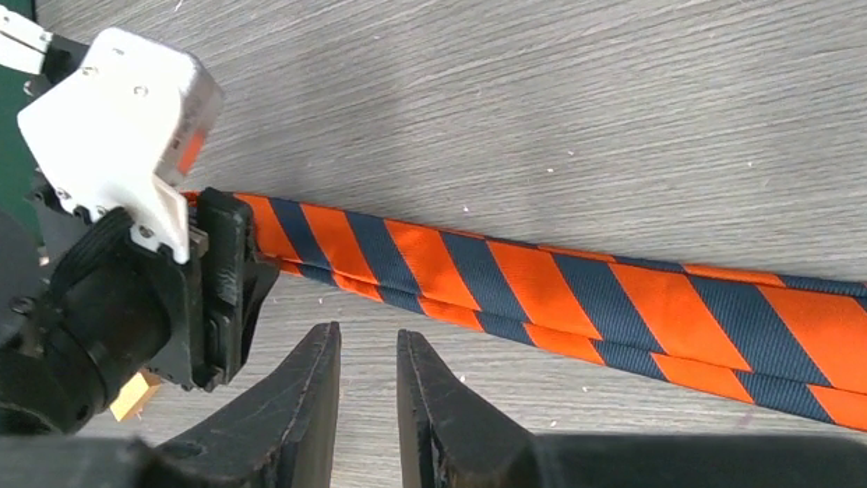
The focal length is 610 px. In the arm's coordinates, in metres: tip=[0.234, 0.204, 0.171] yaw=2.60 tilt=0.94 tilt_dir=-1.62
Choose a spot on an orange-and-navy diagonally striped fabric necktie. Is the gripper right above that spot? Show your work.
Orange-and-navy diagonally striped fabric necktie: at (835, 351)
Where the gripper would land: (547, 289)
Error right in the image ≈ 0.107 m
Error up in the image ≈ -0.017 m
Image right, in the arm's axes = (cos(yaw), sin(yaw)) = (cos(2.60), sin(2.60)) = (-0.857, 0.516)
Image up, in the arm's axes = (-sin(yaw), cos(yaw)) = (-0.516, -0.857)
Move = error right · image right + error up · image up = 0.107 · (-0.857, 0.516) + (-0.017) · (-0.516, -0.857) = (-0.083, 0.070) m
New position = tip + move = (0.234, 0.204) + (-0.083, 0.070) = (0.151, 0.274) m
Length of the move = √((-0.083)² + 0.070²) = 0.109 m
Lined up (within 0.02 m)? 0.109 ≥ 0.02, so no
